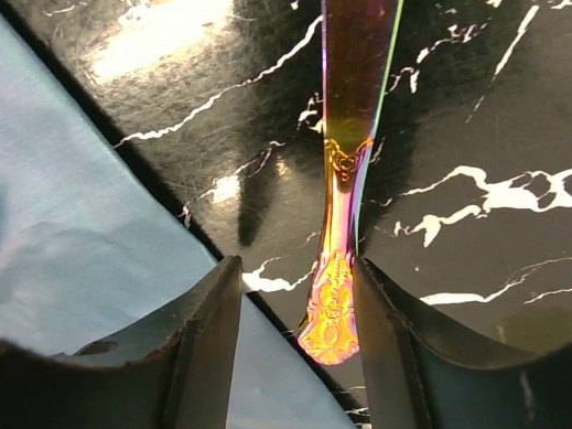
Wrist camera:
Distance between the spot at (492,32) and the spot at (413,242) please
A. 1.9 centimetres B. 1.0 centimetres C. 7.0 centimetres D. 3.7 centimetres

C. 7.0 centimetres

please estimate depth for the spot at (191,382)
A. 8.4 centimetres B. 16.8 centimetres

A. 8.4 centimetres

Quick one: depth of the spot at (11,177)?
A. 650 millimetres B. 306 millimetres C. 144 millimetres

C. 144 millimetres

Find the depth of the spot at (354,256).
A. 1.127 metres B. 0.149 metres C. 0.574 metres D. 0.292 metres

B. 0.149 metres

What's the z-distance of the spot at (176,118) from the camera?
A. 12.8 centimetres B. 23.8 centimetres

A. 12.8 centimetres

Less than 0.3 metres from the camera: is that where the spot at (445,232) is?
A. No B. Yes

B. Yes

